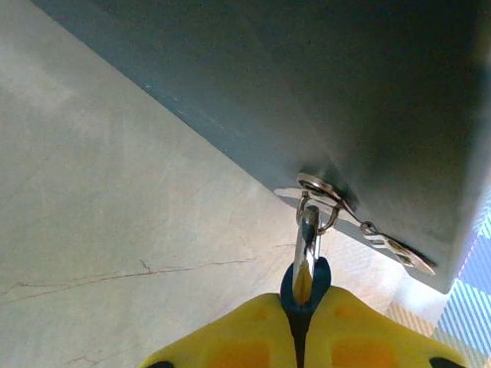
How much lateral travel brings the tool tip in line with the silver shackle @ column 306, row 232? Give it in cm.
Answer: Right by 0.2 centimetres
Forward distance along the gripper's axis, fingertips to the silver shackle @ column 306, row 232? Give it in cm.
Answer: 1.0 centimetres
